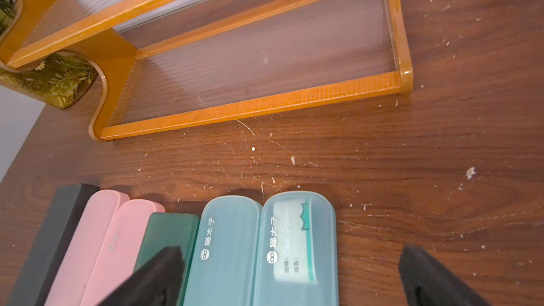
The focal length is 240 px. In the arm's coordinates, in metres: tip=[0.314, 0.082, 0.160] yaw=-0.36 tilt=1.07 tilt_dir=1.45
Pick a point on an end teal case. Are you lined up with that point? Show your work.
End teal case: pixel (218, 297)
Going straight down, the gripper lands at: (345, 274)
Gap right in the image ~ -0.123 m
Gap up in the image ~ -0.019 m
Image right, in the arm's axes = (cos(yaw), sin(yaw)) = (cos(-0.36), sin(-0.36)) = (0.936, -0.352)
Image up, in the arm's axes = (-sin(yaw), cos(yaw)) = (0.352, 0.936)
Move = gap right * image right + gap up * image up = -0.123 * (0.936, -0.352) + (-0.019) * (0.352, 0.936) = (-0.122, 0.026) m
Goal = tip + move = (0.314, 0.082) + (-0.122, 0.026) = (0.192, 0.108) m
Distance to move = sqrt((-0.122)**2 + 0.026**2) = 0.125 m
Lined up (within 0.02 m)? 0.125 >= 0.02, so no
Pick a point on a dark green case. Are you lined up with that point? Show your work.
Dark green case: pixel (170, 228)
Going straight down, the gripper lands at: (345, 274)
Gap right in the image ~ -0.192 m
Gap up in the image ~ 0.042 m
Image right, in the arm's axes = (cos(yaw), sin(yaw)) = (cos(-0.36), sin(-0.36)) = (0.936, -0.352)
Image up, in the arm's axes = (-sin(yaw), cos(yaw)) = (0.352, 0.936)
Move = gap right * image right + gap up * image up = -0.192 * (0.936, -0.352) + 0.042 * (0.352, 0.936) = (-0.165, 0.107) m
Goal = tip + move = (0.314, 0.082) + (-0.165, 0.107) = (0.149, 0.189) m
Distance to move = sqrt((-0.165)**2 + 0.107**2) = 0.197 m
Lined up (within 0.02 m)? 0.197 >= 0.02, so no
